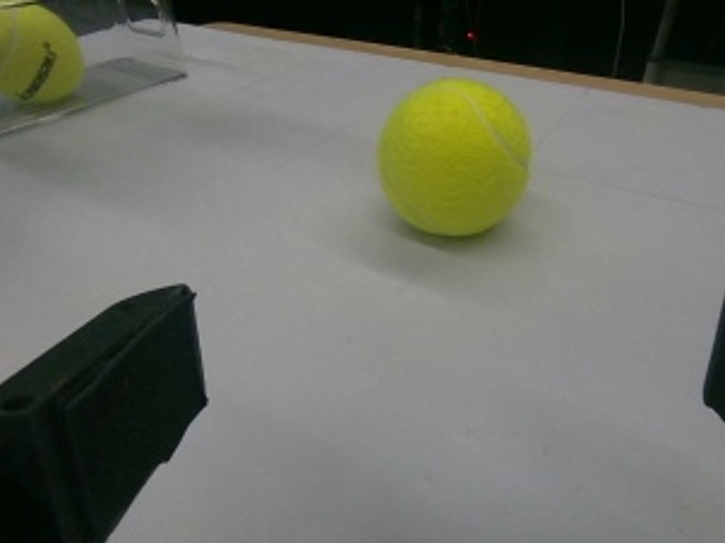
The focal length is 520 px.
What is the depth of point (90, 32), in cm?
35.6
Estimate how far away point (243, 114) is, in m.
0.362
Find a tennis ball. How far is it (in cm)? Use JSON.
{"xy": [454, 140], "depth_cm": 19.7}
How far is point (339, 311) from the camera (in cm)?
20.3
